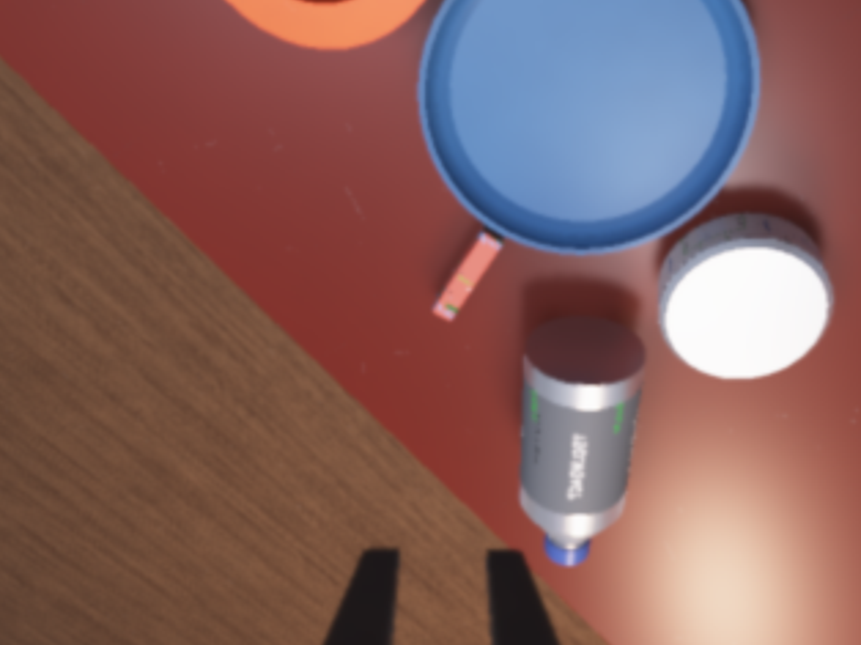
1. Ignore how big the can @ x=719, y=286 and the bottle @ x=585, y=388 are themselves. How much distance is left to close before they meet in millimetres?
12
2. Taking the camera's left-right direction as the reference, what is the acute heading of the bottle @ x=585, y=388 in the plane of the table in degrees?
88
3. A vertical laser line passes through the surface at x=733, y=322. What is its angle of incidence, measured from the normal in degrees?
0
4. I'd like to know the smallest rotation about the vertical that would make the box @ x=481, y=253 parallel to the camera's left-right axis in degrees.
63
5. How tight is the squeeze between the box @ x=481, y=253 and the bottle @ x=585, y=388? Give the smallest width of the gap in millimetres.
41
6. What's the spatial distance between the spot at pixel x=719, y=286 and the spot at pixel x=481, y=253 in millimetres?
125
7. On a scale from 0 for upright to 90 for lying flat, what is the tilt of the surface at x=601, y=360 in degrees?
0
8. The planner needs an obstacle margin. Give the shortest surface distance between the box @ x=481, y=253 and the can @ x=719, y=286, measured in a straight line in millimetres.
86
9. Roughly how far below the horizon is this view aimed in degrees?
54
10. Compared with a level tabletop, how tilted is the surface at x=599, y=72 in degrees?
0
